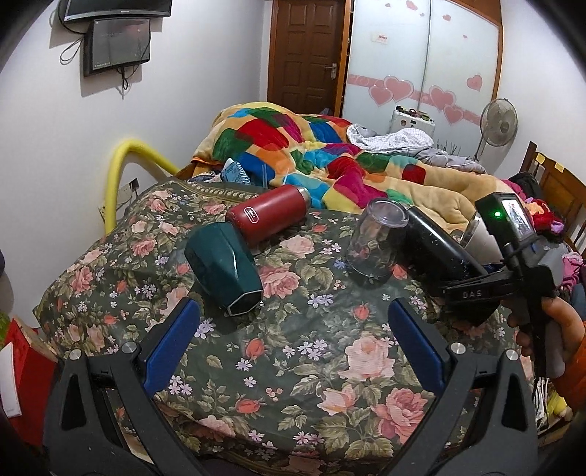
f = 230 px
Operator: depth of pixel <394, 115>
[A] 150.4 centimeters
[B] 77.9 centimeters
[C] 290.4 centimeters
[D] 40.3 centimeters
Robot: [A] 150.4 centimeters
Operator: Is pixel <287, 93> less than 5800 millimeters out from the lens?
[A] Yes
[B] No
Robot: [A] Yes
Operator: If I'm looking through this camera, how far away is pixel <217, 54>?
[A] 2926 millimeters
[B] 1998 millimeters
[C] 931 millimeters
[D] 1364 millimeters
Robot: [D] 1364 millimeters
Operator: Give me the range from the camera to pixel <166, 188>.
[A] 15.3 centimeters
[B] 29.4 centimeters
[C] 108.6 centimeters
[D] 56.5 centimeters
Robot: [D] 56.5 centimeters
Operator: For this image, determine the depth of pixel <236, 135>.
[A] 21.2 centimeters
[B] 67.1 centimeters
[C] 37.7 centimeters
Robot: [B] 67.1 centimeters
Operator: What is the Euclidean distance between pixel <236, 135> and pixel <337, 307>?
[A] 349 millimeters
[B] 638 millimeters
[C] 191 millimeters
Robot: [B] 638 millimeters
